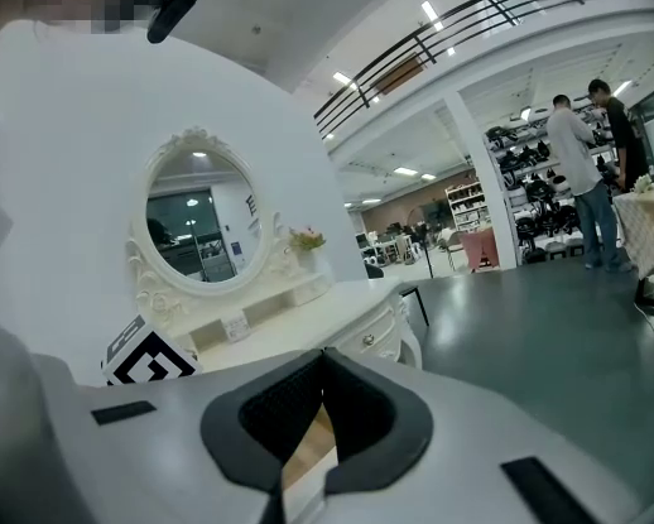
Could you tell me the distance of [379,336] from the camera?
1.796 ft

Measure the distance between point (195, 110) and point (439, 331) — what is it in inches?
84.04

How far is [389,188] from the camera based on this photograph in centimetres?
460.1

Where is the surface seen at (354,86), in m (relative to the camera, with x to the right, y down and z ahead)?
(0.497, -3.110, 2.631)

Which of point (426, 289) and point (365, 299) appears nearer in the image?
point (365, 299)

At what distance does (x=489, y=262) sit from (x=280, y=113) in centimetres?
279.6

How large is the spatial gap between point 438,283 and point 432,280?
0.201m

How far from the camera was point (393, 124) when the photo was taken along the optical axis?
2235 millimetres

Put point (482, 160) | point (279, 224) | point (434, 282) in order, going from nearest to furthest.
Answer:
point (279, 224) < point (482, 160) < point (434, 282)

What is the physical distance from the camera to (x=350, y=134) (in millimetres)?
2713

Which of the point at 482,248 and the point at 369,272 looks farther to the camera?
the point at 482,248

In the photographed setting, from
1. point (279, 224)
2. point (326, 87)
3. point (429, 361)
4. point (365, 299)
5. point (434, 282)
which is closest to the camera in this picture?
point (365, 299)

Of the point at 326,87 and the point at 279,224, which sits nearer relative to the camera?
the point at 279,224

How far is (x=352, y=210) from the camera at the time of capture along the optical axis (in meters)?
4.489

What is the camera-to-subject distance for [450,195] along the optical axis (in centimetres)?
463.1

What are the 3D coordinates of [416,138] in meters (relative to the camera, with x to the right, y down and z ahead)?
(1.604, -2.204, 2.866)

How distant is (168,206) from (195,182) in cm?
15.0

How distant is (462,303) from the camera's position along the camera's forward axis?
1649mm

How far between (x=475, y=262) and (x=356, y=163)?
9.113 ft

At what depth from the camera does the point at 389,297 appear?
0.596 m

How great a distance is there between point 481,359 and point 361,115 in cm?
325.4

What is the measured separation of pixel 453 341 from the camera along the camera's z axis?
3.970 feet

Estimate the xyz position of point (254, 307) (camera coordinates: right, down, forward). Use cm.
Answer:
(-25.4, 16.1, 63.7)
